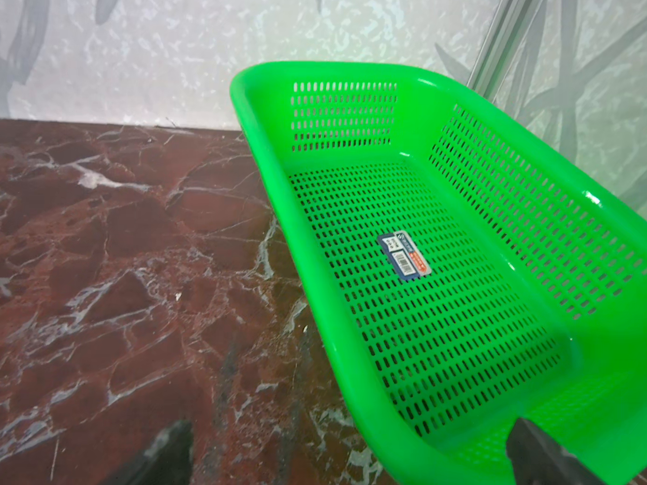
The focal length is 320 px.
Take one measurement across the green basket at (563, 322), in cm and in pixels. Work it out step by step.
True size ≈ 37.3 cm
Edges: (275, 62), (636, 473)
Size in the image = √((636 - 275)² + (473 - 62)²) = 547 px
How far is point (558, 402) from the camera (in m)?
0.213
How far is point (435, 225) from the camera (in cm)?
34.7
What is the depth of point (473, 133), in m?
0.347
